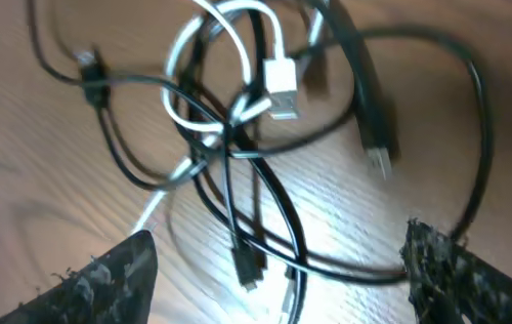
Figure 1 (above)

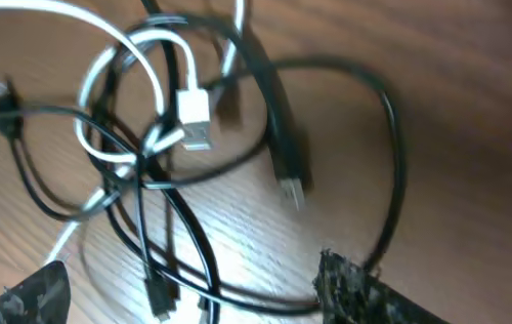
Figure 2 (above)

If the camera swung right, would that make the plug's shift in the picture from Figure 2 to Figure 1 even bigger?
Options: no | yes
no
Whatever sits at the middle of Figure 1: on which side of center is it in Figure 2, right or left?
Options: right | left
left
